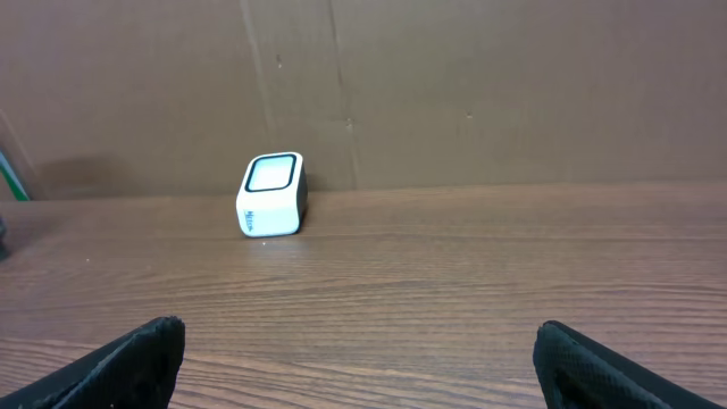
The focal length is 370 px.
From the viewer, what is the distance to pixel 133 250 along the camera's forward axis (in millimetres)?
551

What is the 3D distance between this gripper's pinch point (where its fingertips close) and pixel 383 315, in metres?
0.28

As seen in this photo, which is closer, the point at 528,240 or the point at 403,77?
the point at 528,240

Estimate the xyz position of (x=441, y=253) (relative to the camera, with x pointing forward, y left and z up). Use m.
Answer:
(0.440, -0.096, -0.060)

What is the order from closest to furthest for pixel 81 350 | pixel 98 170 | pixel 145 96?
pixel 81 350
pixel 145 96
pixel 98 170

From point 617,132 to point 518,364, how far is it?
1.301ft

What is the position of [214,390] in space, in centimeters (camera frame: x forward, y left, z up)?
(30.6, 12.2, -15.6)

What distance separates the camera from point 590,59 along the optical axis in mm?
485

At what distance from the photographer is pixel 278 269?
0.46m

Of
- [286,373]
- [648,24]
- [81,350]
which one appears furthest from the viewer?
[648,24]

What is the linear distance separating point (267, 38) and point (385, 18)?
18.8 cm

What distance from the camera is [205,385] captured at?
0.31 m

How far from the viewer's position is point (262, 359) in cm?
32.9

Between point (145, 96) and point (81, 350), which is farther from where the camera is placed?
point (145, 96)

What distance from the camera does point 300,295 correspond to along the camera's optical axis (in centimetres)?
40.4

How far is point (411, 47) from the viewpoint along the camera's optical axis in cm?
53.0

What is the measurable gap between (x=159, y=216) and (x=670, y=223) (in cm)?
76.2

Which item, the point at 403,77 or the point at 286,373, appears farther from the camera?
the point at 403,77

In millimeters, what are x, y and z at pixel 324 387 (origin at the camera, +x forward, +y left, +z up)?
(295, 29, -149)

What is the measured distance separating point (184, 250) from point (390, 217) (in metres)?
0.30

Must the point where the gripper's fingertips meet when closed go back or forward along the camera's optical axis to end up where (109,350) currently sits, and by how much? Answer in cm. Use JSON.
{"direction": "back", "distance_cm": 2.2}

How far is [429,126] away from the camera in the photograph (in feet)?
1.88

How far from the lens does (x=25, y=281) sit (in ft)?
1.68

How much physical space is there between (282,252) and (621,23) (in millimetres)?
525

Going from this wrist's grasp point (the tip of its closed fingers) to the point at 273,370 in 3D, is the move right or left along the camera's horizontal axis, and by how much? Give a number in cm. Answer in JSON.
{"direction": "left", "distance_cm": 7.5}

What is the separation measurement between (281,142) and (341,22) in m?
0.22

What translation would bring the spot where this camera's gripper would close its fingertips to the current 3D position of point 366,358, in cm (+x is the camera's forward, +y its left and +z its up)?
(22.0, -0.5, -9.8)
